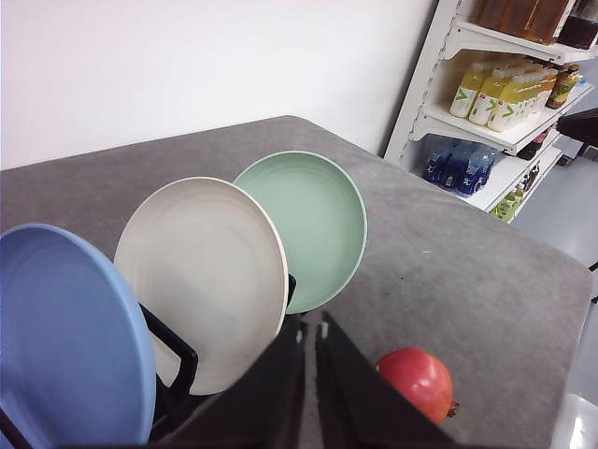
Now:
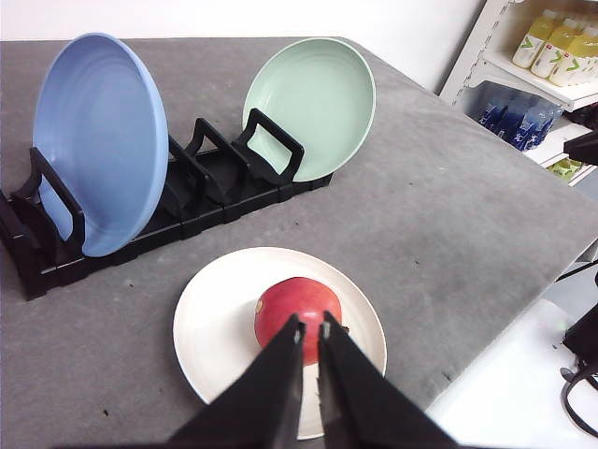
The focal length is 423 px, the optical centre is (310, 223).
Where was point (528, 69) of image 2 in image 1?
[466, 118]
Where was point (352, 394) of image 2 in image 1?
on the gripper
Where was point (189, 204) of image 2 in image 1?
[172, 384]
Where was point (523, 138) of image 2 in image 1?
[472, 182]
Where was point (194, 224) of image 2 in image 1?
[182, 407]
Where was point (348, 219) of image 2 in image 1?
hidden
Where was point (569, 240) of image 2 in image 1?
[569, 311]
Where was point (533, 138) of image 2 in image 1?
[480, 180]
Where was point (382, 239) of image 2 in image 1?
hidden
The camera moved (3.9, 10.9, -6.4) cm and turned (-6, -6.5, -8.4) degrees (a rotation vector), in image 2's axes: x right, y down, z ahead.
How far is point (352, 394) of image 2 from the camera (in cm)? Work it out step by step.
Match in image 1: it moves with the camera, so can't triangulate
Depth by eye ≈ 8.2 cm
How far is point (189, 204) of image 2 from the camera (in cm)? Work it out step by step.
Match in image 1: (172, 384)
Lens distortion: small
Without the rotation = (172, 384) rotated by (6, 6.5, 8.4) degrees = (209, 314)
Shift in y = 314 - 204 = 110 px
Pixels from centre = 314 - 223 = 91 px
Depth = (focal length × move down - pixels from centre × move ahead) / shift = (423 × 10.9 - 91 × (-6.4)) / 110 = (4610.7 - (-582.4)) / 110 = 5193.1 / 110 = 47.2 cm
